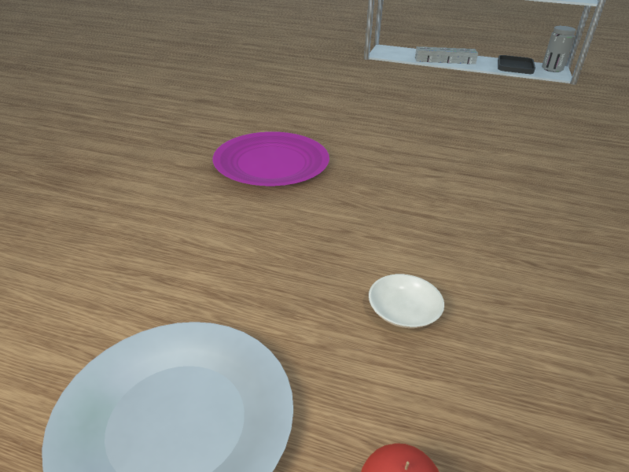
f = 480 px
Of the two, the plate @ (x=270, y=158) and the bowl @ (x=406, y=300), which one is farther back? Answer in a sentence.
The plate is farther.
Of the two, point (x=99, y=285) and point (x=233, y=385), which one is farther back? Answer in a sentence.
Point (x=99, y=285) is farther.
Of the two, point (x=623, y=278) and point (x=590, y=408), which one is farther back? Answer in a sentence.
Point (x=623, y=278) is farther.
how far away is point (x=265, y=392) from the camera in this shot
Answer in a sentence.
It's roughly 57.7 centimeters from the lens.
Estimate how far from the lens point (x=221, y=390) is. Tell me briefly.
Estimated at 58.9 centimeters.
